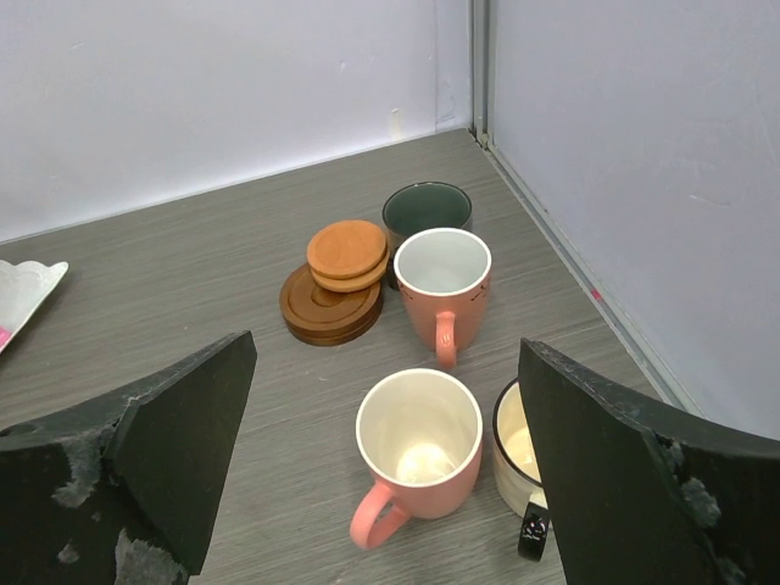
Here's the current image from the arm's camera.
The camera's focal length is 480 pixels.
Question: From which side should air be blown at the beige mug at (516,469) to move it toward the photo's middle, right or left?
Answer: Right

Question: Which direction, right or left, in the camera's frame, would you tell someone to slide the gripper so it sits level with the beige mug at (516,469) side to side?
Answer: Right

